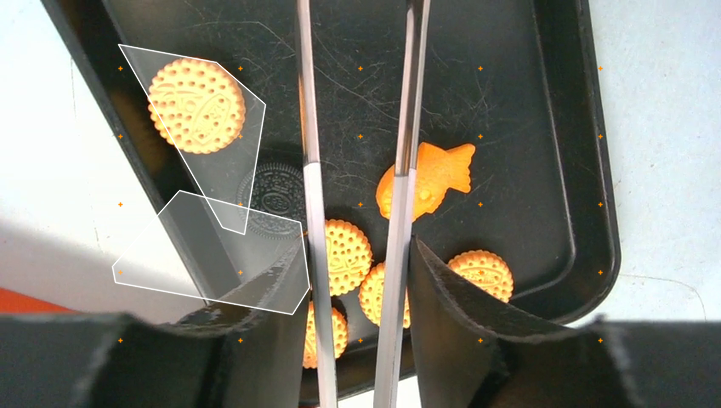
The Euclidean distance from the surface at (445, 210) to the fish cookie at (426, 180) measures 1.3 in.
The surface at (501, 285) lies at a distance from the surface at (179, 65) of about 8.7 in.
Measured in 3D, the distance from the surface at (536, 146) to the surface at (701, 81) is 4.1 in.
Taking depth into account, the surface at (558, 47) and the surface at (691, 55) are 3.5 in apart.
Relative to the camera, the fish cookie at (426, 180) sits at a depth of 8.0 in.
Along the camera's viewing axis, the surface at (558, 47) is 7.6 in out.
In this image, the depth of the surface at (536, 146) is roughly 8.6 in.
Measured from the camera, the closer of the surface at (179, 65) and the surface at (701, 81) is the surface at (179, 65).
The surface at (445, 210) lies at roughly 8.9 in from the camera.
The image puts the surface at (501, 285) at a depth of 9.1 in.
